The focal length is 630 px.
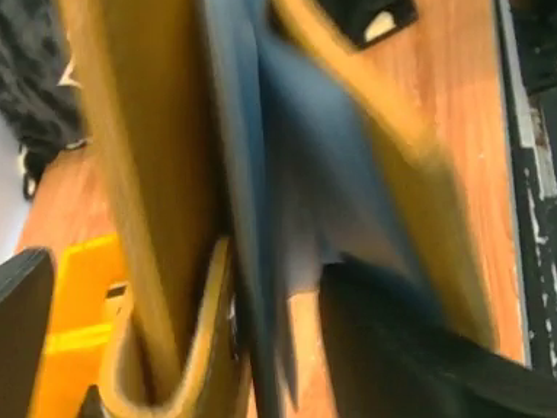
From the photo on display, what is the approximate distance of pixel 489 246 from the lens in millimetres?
514

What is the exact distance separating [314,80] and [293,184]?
2.4cm

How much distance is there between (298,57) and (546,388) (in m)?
0.057

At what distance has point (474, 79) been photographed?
1.982 feet

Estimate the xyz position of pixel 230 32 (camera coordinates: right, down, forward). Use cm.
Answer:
(-0.7, -2.7, 9.5)

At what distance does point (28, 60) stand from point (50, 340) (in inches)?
15.99

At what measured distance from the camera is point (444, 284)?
104 mm

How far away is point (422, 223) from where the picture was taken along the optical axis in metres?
0.099

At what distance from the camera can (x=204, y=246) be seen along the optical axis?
10.6cm

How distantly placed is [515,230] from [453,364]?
0.444 meters

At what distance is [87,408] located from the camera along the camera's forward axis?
633 millimetres

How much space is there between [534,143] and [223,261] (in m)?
0.484

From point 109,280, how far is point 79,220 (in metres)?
0.169

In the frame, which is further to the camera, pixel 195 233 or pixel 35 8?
pixel 35 8

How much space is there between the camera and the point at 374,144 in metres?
0.095

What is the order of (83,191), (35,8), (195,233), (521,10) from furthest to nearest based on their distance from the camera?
(83,191) > (35,8) > (521,10) > (195,233)

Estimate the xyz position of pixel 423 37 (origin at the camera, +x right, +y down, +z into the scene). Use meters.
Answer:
(0.147, -0.177, 0.670)

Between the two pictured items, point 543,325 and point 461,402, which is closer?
point 461,402

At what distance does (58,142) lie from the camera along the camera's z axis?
3.114 feet

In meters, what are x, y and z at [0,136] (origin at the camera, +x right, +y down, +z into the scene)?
(-0.451, -0.118, 0.965)

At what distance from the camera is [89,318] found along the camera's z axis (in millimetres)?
691

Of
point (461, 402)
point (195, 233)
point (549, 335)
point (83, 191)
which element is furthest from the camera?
point (83, 191)

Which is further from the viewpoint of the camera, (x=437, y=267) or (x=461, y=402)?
(x=437, y=267)
